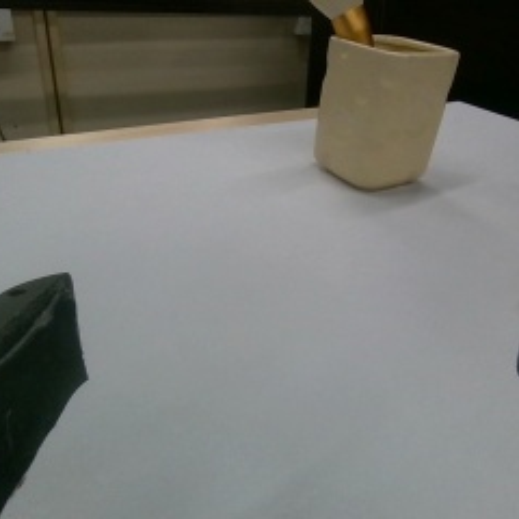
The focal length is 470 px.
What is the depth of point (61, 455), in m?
0.171
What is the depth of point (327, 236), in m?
0.323
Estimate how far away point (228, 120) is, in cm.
60.0
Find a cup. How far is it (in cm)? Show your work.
Location: (383, 109)
Edges: (321, 102), (439, 123)
Size in pixels = √((439 - 321)² + (123 - 102)²) = 120 px
Actual size ≈ 9.5 cm
Distance from the camera = focal length · actual size / size in pixels = 470 · 9.5 / 120 = 37.2 cm
